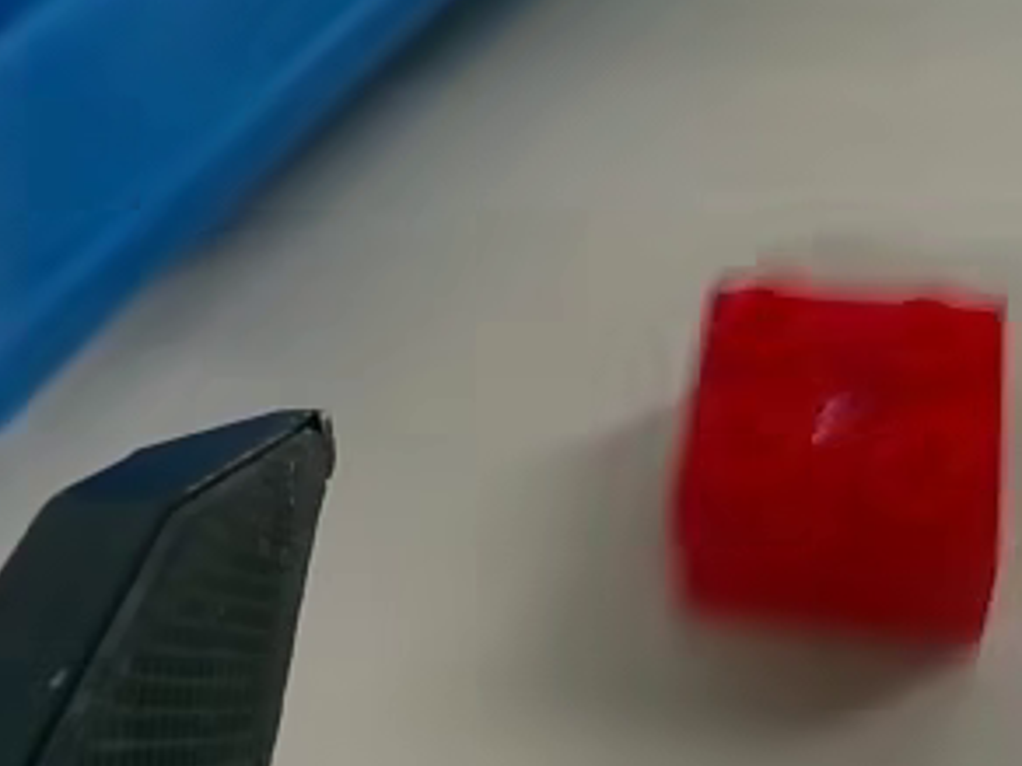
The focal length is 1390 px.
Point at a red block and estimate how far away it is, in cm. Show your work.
Location: (845, 431)
Endpoints: (827, 623), (858, 295)
Size in the image = √((858 - 827)² + (623 - 295)²) = 329 px
Physical size ≈ 3.5 cm
Depth = focal length · physical size / size in the image = 1390 · 3.5 / 329 = 14.8 cm
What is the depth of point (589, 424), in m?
0.16
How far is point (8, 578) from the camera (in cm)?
7.0
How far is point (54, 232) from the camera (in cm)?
15.2
